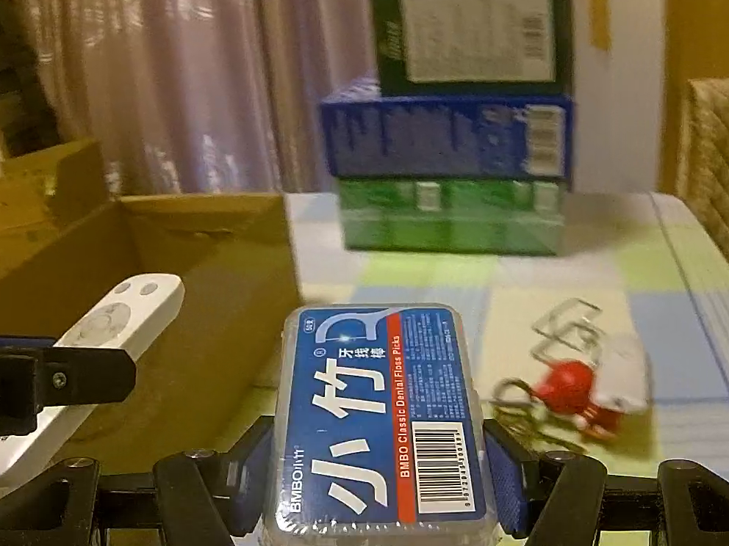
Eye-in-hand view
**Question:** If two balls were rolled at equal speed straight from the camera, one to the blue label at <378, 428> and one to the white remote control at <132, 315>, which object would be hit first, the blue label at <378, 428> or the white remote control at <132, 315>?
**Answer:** The blue label

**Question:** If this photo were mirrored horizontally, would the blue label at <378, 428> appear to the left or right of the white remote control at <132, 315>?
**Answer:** Left

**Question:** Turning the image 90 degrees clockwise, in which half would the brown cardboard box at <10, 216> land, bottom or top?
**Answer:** Top

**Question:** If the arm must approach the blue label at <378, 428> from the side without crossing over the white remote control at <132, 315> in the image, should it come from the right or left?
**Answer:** Right

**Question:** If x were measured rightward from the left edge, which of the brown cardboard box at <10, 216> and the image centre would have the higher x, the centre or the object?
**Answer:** The centre

